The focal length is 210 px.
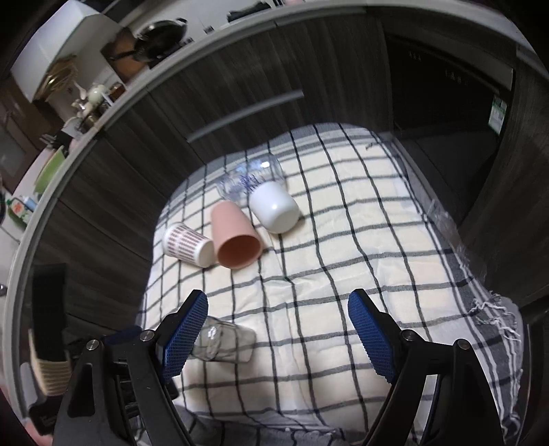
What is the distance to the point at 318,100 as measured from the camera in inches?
30.21

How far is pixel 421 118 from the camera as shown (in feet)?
1.835

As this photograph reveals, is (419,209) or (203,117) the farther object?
(203,117)

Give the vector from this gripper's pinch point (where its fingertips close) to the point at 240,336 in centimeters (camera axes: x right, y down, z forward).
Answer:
(-4.8, 9.0, 11.5)

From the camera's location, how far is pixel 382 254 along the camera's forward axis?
0.274 metres

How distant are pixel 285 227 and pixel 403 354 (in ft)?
0.920

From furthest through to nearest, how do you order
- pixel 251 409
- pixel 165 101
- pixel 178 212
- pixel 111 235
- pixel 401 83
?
pixel 111 235, pixel 165 101, pixel 401 83, pixel 178 212, pixel 251 409

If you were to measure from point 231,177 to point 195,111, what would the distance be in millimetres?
648

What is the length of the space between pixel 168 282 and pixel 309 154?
402mm

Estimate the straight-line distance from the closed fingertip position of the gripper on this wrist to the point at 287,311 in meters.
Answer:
0.169

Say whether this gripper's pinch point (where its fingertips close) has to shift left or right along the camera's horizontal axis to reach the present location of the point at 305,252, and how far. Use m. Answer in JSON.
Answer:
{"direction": "right", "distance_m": 0.041}

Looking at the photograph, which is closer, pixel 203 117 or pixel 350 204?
pixel 350 204

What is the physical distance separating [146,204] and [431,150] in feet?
4.599

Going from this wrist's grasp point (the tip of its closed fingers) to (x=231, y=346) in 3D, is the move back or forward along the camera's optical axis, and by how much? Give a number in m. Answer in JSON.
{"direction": "forward", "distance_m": 0.095}

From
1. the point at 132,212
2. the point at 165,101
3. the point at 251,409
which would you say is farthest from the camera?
the point at 132,212

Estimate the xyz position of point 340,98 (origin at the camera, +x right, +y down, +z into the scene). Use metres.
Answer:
(0.277, -0.601, 0.754)

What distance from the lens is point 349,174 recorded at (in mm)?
364

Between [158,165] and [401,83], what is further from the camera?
[158,165]

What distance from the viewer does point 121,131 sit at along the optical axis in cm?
74.7

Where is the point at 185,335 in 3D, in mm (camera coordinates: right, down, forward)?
(-43, 46, 83)

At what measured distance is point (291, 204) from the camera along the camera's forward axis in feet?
1.026

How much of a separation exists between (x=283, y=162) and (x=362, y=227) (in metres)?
0.234

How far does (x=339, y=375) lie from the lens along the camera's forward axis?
8.44 inches

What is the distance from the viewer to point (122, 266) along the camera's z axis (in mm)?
793

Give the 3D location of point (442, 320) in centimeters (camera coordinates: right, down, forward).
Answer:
(21.1, 10.8, 19.4)

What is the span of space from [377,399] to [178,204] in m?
0.579

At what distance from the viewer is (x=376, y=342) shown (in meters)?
0.076
